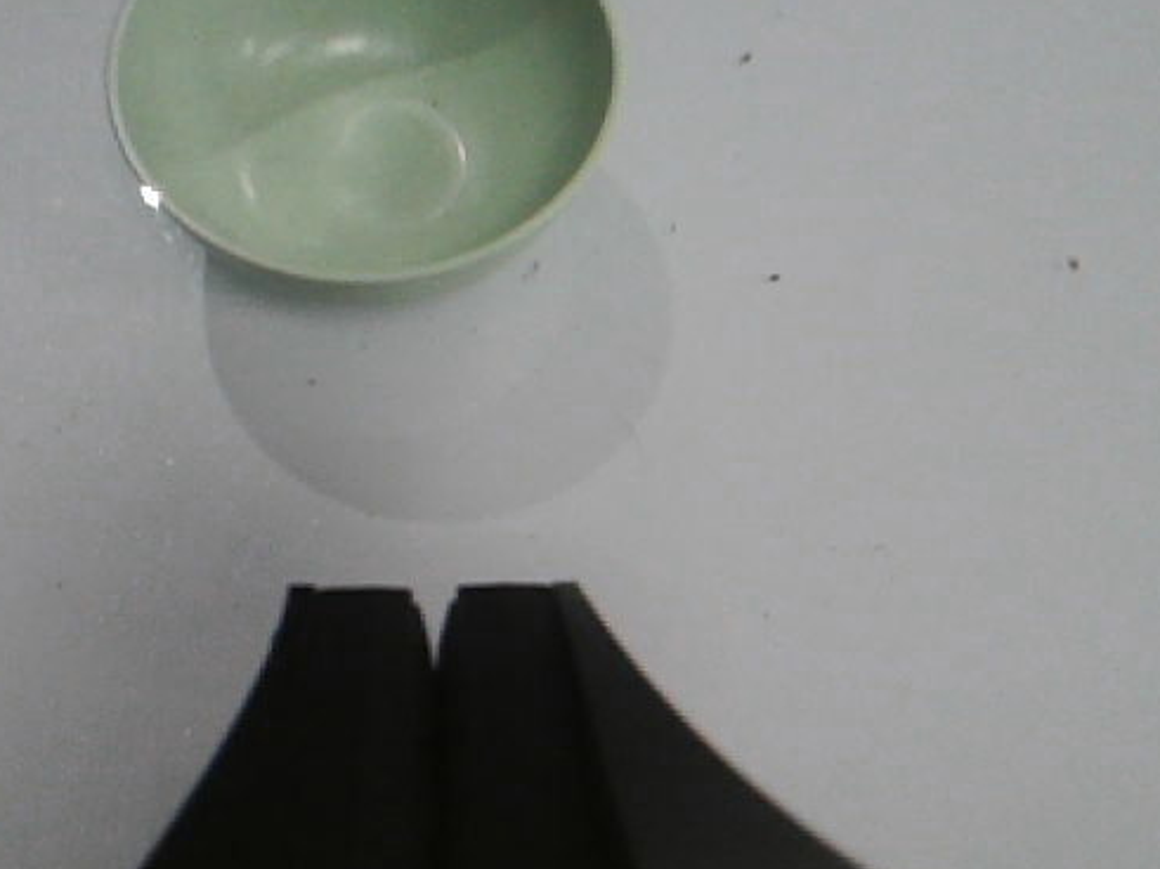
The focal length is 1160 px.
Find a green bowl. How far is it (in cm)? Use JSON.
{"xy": [365, 67], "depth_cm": 38.0}
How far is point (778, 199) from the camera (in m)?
0.359
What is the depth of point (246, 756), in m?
0.085
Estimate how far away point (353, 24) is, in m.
0.378
